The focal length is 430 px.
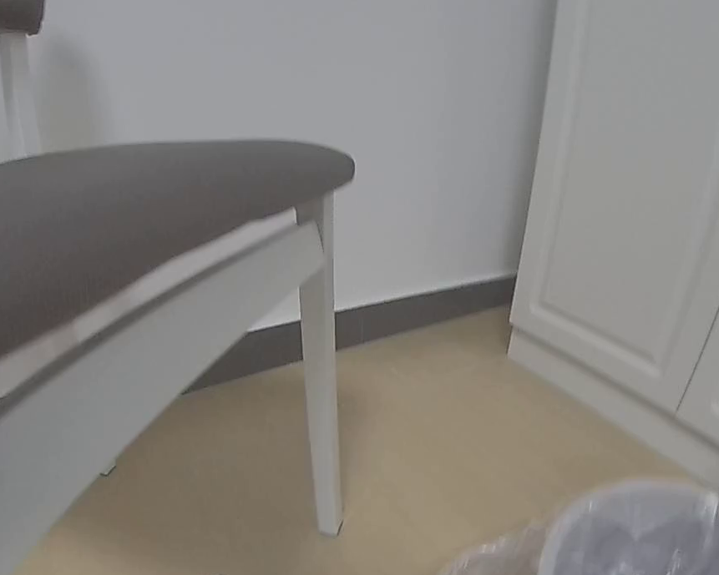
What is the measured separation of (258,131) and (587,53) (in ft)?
1.846

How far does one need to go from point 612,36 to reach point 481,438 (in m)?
0.710

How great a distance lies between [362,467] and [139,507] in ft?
1.078

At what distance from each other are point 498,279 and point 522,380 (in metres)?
0.374

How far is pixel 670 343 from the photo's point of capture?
0.578m

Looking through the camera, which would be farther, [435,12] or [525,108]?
[525,108]

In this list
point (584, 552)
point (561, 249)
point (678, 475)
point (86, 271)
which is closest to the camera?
point (86, 271)

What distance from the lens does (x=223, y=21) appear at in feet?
2.046

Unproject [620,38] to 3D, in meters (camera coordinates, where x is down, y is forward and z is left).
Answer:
(-0.423, 0.587, -0.398)

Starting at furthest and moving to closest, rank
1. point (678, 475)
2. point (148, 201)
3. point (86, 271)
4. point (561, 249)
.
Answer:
point (561, 249)
point (678, 475)
point (148, 201)
point (86, 271)

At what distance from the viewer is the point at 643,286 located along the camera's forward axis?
2.022 ft

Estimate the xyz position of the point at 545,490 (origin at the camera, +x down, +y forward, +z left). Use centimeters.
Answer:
(29.5, 54.9, -27.3)

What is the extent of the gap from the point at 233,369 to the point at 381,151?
1.654 ft

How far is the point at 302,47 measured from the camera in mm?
697

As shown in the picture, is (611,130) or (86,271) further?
(611,130)

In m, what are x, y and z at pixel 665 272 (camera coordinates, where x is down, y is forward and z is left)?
(-0.042, 0.580, -0.476)

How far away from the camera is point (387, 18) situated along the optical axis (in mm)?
743

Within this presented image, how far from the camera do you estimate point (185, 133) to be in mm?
656

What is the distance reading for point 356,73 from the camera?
758 millimetres

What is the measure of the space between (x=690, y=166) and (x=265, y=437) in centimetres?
78.4

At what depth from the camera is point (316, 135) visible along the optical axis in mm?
761

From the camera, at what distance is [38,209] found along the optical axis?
0.120m

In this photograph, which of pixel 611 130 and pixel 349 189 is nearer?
pixel 611 130
